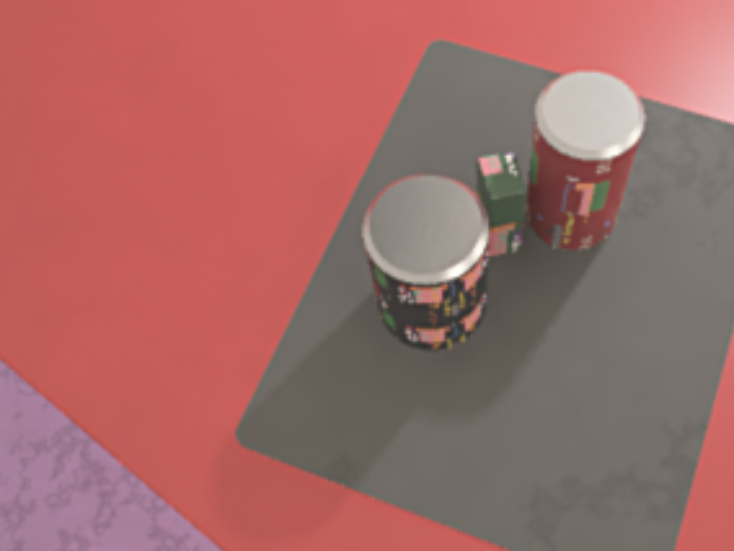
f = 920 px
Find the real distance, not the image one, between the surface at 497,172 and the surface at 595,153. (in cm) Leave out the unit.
7.1

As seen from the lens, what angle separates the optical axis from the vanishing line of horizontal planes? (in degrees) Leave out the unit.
63

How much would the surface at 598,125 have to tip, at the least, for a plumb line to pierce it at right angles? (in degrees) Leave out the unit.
0

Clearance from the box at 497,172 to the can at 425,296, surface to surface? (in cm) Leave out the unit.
1.5

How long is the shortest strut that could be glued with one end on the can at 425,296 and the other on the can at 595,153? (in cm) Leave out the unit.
5.2

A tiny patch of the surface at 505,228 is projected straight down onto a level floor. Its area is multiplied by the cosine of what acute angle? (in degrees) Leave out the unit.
90

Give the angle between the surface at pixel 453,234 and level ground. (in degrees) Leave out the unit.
0

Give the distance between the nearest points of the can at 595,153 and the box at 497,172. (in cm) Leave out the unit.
1.1

